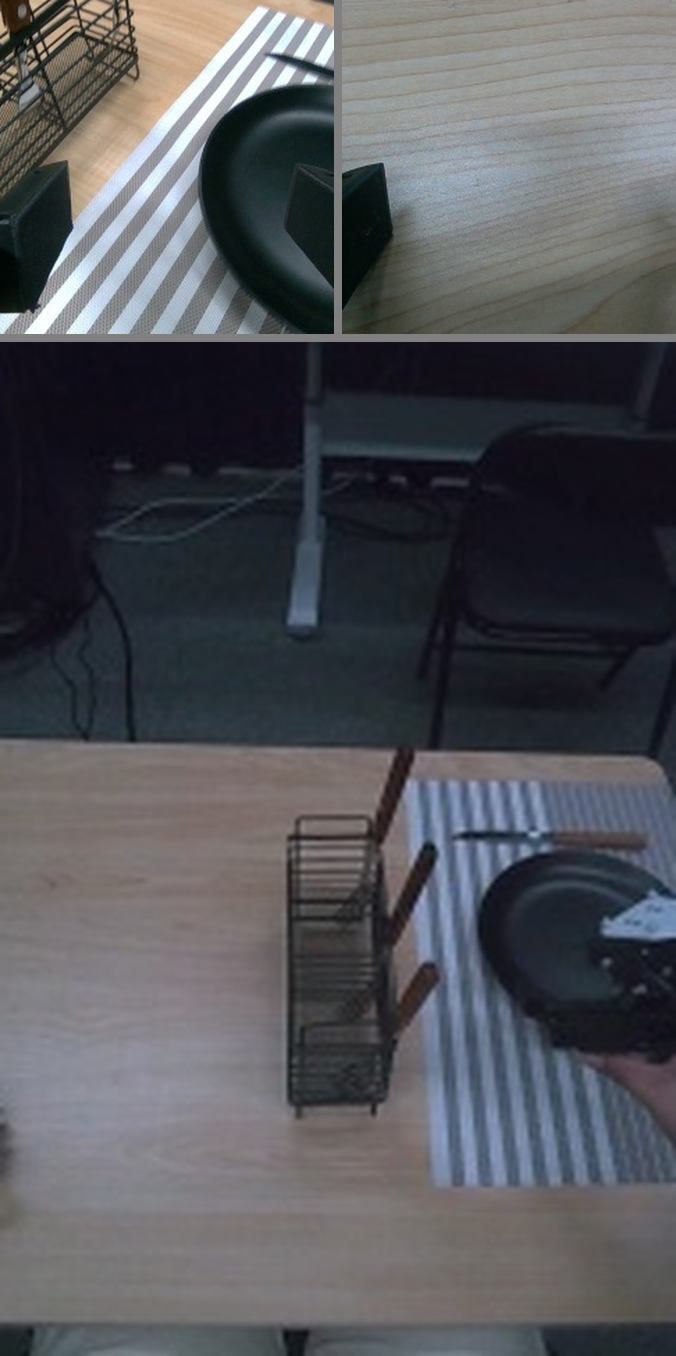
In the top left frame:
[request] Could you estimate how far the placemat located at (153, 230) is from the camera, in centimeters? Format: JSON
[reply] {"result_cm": 23.2}
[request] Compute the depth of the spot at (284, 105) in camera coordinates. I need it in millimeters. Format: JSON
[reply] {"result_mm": 275}
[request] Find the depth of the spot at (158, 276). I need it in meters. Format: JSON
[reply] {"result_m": 0.213}
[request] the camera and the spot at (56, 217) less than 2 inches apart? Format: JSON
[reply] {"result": false}
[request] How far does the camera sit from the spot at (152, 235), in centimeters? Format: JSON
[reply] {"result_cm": 22.9}
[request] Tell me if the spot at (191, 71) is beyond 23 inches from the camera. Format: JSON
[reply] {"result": false}
